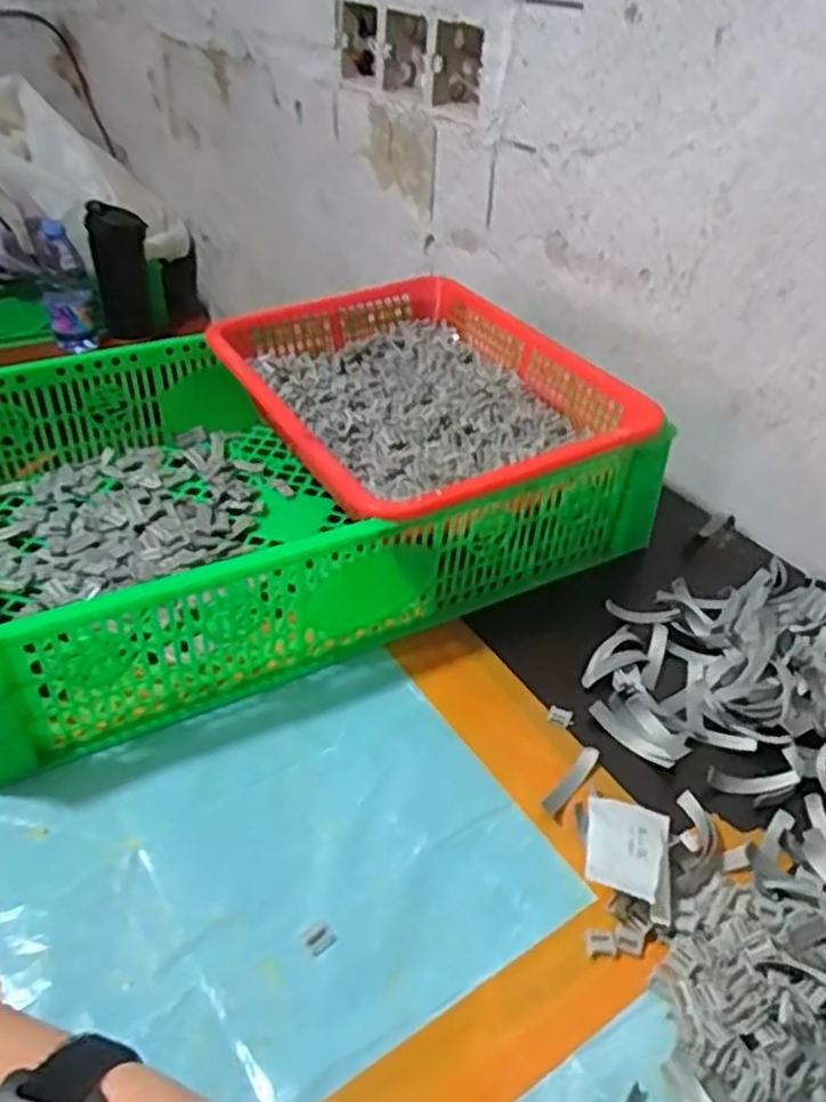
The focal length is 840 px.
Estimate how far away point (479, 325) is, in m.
0.595
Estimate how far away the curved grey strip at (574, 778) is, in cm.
45.1
